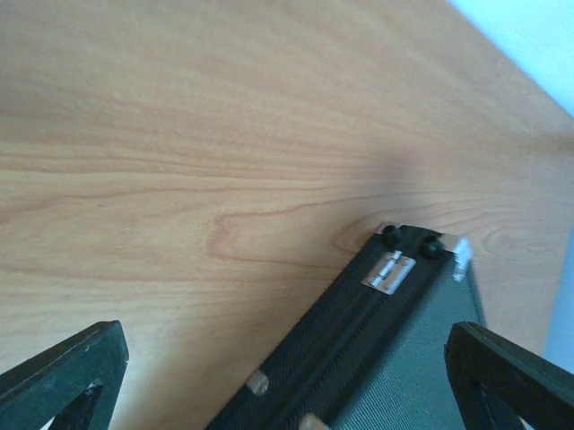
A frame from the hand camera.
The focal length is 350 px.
Input: In this gripper camera view, is the silver hinge @ 393,268 too wide to fit between fingers that open to 1 cm?
Output: Yes.
Input: On the screen, to get to the briefcase @ 360,365, which vertical direction does the silver hinge @ 393,268 need to take?
Output: Down.
